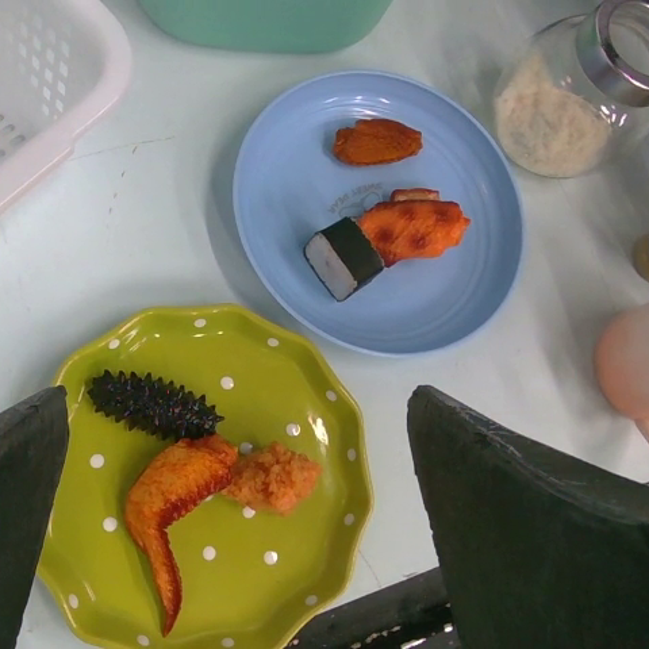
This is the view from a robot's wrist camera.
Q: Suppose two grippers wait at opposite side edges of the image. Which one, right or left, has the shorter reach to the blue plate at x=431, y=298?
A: right
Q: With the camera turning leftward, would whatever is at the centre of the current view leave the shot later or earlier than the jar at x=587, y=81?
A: later
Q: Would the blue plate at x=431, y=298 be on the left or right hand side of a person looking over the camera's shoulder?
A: right
